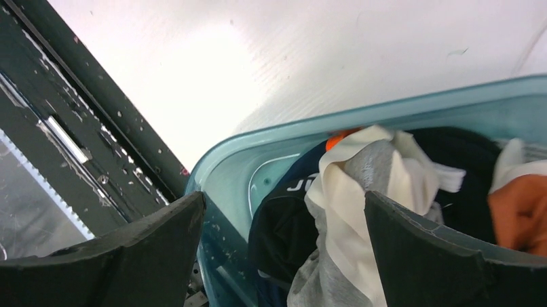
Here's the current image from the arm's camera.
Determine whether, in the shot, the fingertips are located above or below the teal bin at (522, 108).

Below.

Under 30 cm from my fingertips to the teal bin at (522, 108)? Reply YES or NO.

YES.

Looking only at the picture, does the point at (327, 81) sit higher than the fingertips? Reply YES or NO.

YES.

